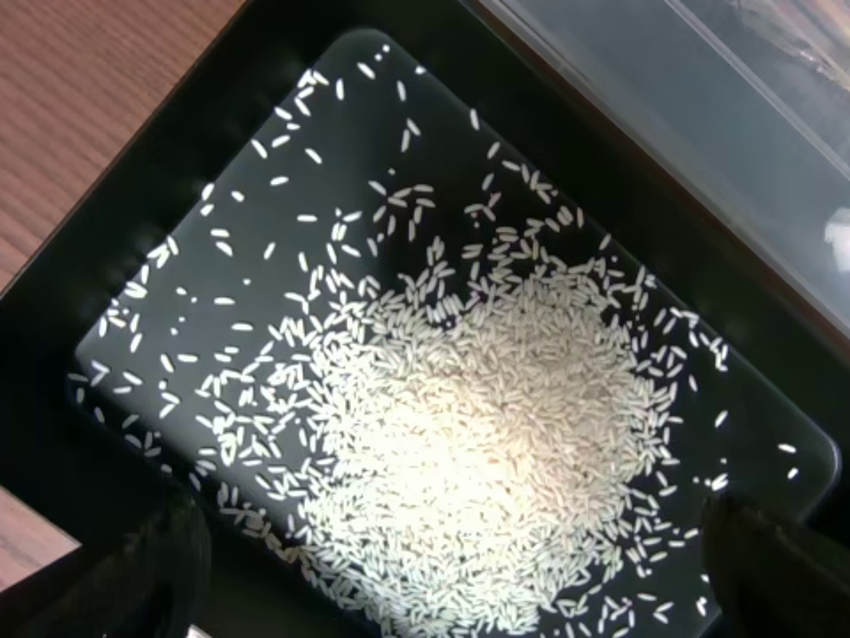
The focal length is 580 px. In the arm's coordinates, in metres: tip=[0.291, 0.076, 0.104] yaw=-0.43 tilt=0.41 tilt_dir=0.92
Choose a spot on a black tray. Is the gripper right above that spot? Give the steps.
Black tray: at (23, 436)
Spot straight below the gripper: (418, 398)
Error right in the picture ≈ -0.131 m
Error up in the picture ≈ -0.012 m
Picture right, in the arm's axes = (cos(yaw), sin(yaw)) = (cos(-0.43), sin(-0.43)) = (0.909, -0.417)
Picture up, in the arm's axes = (-sin(yaw), cos(yaw)) = (0.417, 0.909)
Move = error right · picture right + error up · picture up = -0.131 · (0.909, -0.417) + (-0.012) · (0.417, 0.909) = (-0.124, 0.044) m
Goal = tip + move = (0.291, 0.076) + (-0.124, 0.044) = (0.167, 0.120) m
Length of the move = √((-0.124)² + 0.044²) = 0.132 m
Lined up (within 0.02 m)? 0.132 ≥ 0.02, so no
